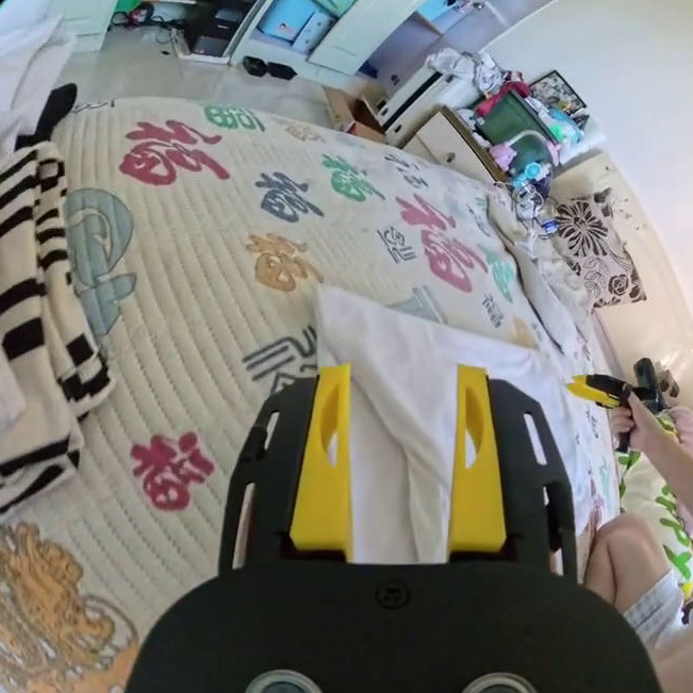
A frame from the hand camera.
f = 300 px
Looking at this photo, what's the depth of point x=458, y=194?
76.6 cm.
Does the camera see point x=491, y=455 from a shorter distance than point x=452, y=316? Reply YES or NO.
YES.
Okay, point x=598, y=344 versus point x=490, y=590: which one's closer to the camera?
Point x=490, y=590.
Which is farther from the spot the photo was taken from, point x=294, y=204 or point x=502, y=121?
Point x=502, y=121.
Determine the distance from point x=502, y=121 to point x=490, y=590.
203.8 cm.
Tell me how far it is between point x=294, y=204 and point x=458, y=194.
63.2 cm.
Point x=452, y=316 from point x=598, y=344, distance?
154.6 cm.
